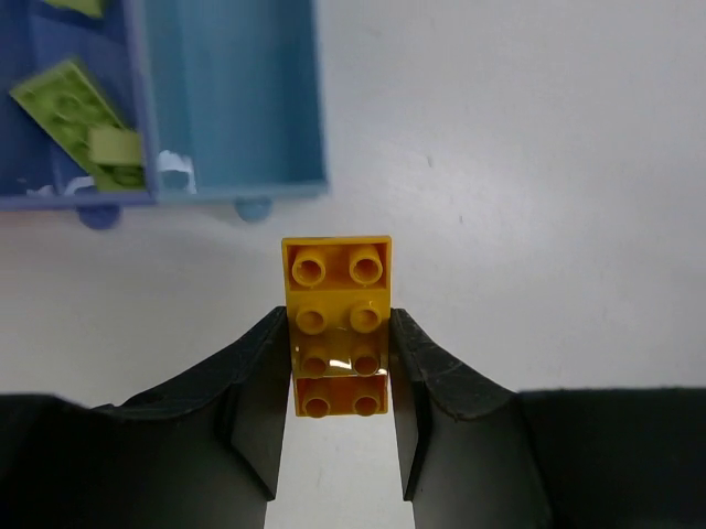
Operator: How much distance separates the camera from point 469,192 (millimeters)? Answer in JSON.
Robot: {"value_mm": 274}
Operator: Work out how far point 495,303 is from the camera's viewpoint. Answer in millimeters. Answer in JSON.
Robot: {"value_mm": 285}
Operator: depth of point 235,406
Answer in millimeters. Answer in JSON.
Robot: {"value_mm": 80}
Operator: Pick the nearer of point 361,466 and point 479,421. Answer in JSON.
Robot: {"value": "point 479,421"}
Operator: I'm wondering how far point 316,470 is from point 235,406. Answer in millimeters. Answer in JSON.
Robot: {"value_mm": 227}
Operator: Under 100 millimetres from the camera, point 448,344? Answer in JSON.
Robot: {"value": false}
